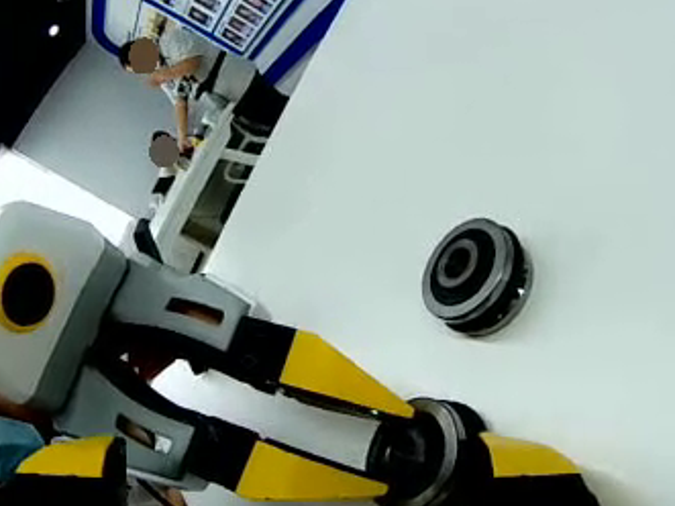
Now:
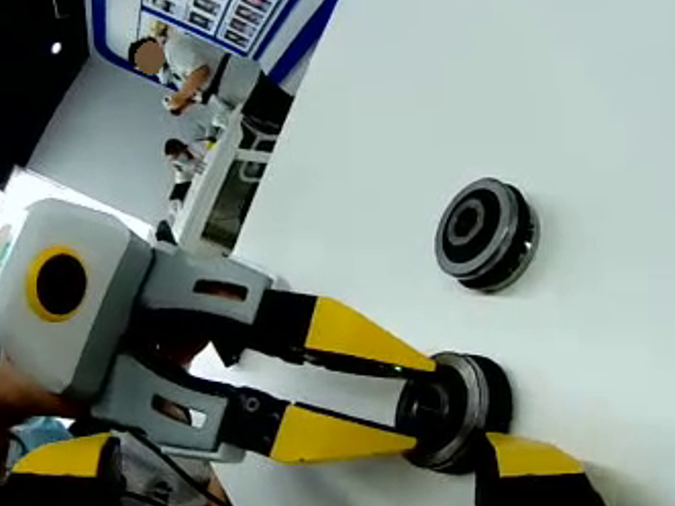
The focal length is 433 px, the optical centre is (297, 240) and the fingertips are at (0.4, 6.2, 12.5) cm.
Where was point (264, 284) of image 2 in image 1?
[240, 310]
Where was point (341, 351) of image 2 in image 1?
[316, 390]
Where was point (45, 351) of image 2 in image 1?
[8, 362]
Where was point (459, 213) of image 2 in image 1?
[451, 252]
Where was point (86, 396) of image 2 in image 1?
[49, 408]
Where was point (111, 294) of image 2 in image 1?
[79, 307]
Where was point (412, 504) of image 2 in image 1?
out of view
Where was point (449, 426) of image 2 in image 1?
[424, 474]
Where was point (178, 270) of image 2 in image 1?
[152, 285]
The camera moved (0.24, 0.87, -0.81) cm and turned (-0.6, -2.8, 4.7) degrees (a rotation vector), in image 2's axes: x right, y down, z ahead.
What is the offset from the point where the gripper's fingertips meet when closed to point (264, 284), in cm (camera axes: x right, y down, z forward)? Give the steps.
Same point in image 1: (240, 310)
Lens distortion: small
With the camera's turn undone = (240, 310) rotated by (0.6, 2.8, -4.7) degrees = (267, 309)
Disparity in y = 309 − 284 = 25 px
Pixels from centre = 309 − 240 = 69 px
Depth = (focal length × move down − pixels from centre × move ahead) ÷ disparity = (433 × 0.87 − 69 × (-0.81)) ÷ 25 = (376.71 − (-55.89)) ÷ 25 = 432.6 ÷ 25 = 17.3 cm
Right of the camera = (x − centre x) × depth ÷ focal length = (264 − 297) × 17.3 ÷ 433 = -1.3 cm
Down from the camera = (y − centre y) × depth ÷ focal length = (284 − 240) × 17.3 ÷ 433 = 1.8 cm
From the fingertips = (right, down, depth) − fingertips = (-1.3, 1.8, 17.3) − (0.4, 6.2, 12.5) = (-1.7, -4.4, 4.8) cm
If I closed now, would that point be between the fingertips? no
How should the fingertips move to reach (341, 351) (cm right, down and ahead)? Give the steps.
Same point in image 1: (316, 390)
Lens distortion: too large to triangulate
Estimated depth ≈ 14.3 cm
Right of the camera = (x − centre x) × depth ÷ focal length = (341 − 297) × 14.3 ÷ 433 = 1.5 cm
Down from the camera = (y − centre y) × depth ÷ focal length = (351 − 240) × 14.3 ÷ 433 = 3.7 cm
From the fingertips = (right, down, depth) − fingertips = (1.5, 3.7, 14.3) − (0.4, 6.2, 12.5) = (1.1, -2.5, 1.8) cm
If I closed now, would that point be between the fingertips? no
